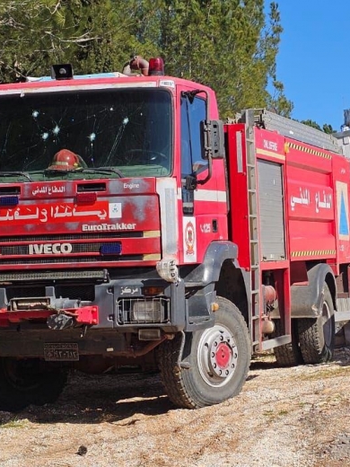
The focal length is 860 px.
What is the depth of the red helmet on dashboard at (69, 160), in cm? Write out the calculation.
Edge pixels: (52, 160), (86, 166)
True span ≈ 30.6 cm
Apparent span = √((86 − 52)² + (166 − 160)²) = 35 px
Distance = focal length × true span / apparent span = 860 × 30.6 / 35 = 751.9 cm
